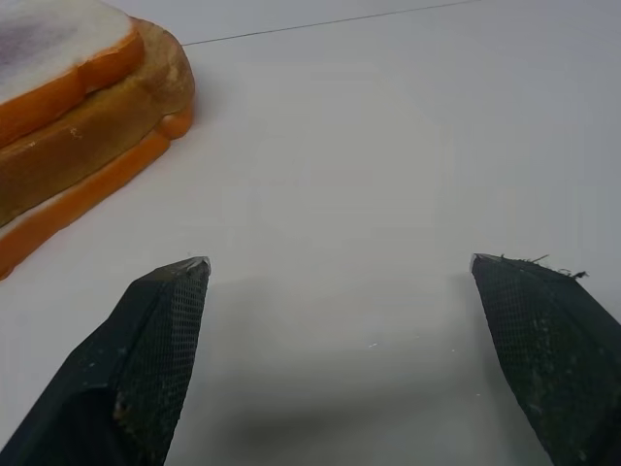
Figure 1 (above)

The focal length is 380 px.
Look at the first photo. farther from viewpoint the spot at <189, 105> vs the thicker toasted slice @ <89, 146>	The spot at <189, 105>
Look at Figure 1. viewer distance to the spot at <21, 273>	13.4 centimetres
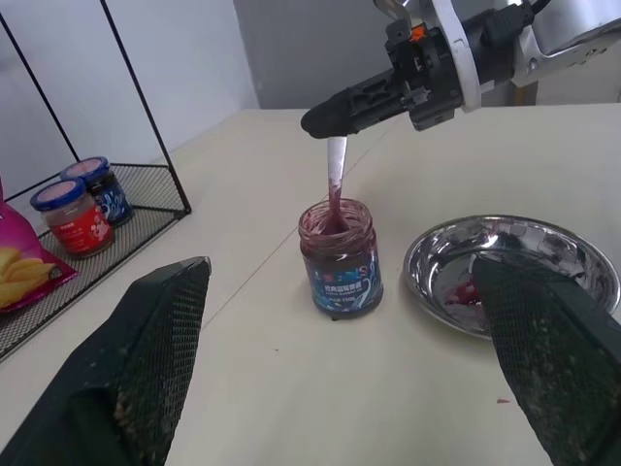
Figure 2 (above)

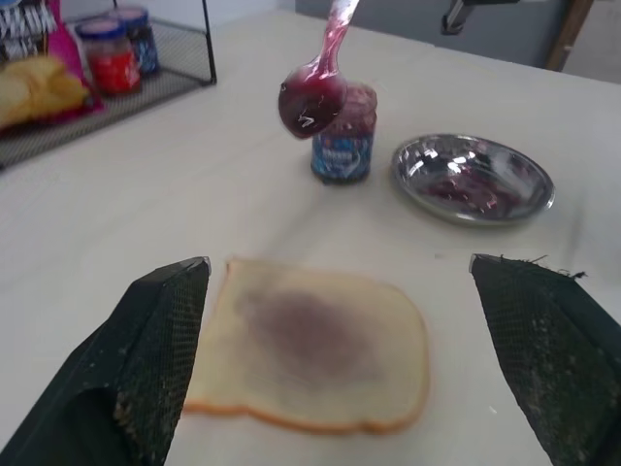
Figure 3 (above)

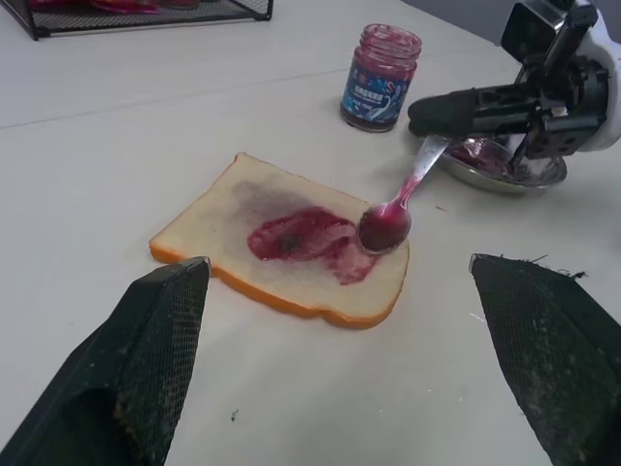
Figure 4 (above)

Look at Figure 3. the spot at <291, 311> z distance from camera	23.7 centimetres
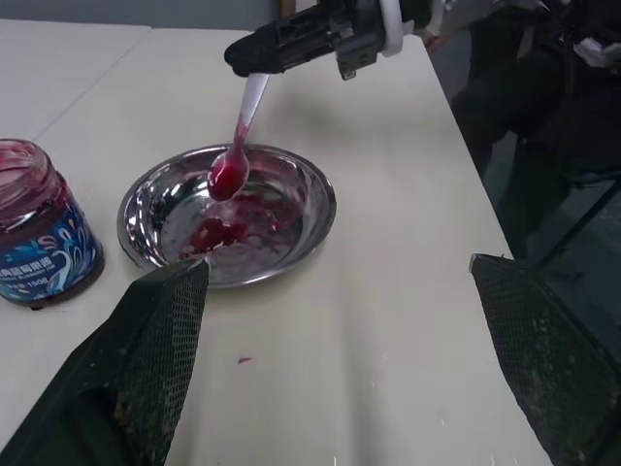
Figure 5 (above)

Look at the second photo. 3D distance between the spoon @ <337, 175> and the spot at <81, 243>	32.2 centimetres
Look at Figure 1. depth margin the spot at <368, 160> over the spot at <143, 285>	7.5 centimetres
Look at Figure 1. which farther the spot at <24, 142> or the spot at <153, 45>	The spot at <153, 45>
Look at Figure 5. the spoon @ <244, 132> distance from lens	27.0 centimetres
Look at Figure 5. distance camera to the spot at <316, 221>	25.0 centimetres
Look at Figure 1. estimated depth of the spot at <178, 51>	16.5 centimetres
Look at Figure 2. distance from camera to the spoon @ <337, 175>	28.1 centimetres
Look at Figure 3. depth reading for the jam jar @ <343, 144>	32.8 centimetres
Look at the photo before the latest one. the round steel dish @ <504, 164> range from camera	33.1 centimetres
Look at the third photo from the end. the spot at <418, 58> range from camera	62.9 centimetres
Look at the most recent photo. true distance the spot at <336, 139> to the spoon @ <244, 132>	10.2 centimetres
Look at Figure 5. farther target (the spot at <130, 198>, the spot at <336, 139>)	The spot at <336, 139>
